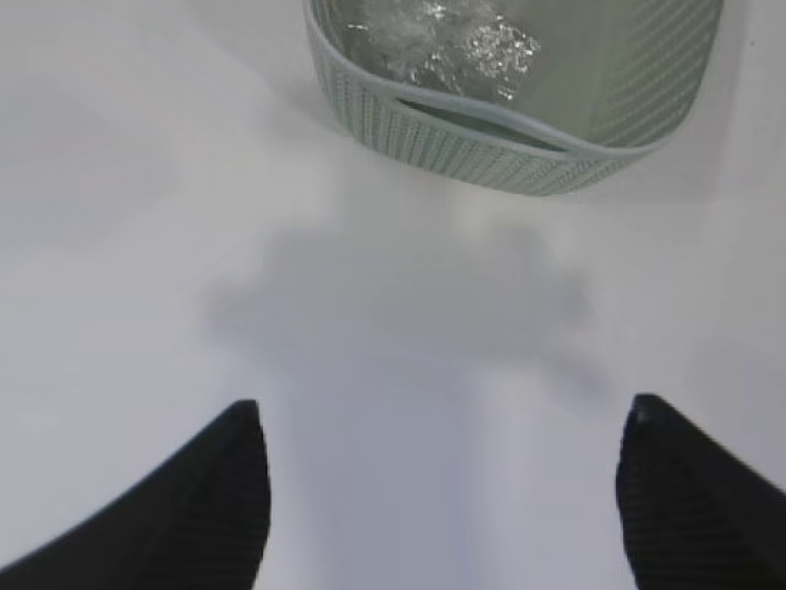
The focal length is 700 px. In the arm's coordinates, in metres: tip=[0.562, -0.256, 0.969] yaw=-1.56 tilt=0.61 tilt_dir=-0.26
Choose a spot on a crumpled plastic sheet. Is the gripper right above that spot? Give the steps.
Crumpled plastic sheet: at (439, 33)
Where the gripper would land: (355, 396)
Gap right in the image: about 0.034 m
Gap up in the image: about 0.160 m
Image right, in the arm's axes = (cos(yaw), sin(yaw)) = (cos(-1.56), sin(-1.56)) = (0.011, -1.000)
Image up, in the arm's axes = (-sin(yaw), cos(yaw)) = (1.000, 0.011)
Move = gap right * image right + gap up * image up = 0.034 * (0.011, -1.000) + 0.160 * (1.000, 0.011) = (0.160, -0.032) m
New position = tip + move = (0.562, -0.256) + (0.160, -0.032) = (0.722, -0.288) m
Distance to move = sqrt(0.160^2 + (-0.032)^2) = 0.163 m
Lined up (within 0.02 m)? 0.163 >= 0.02, so no
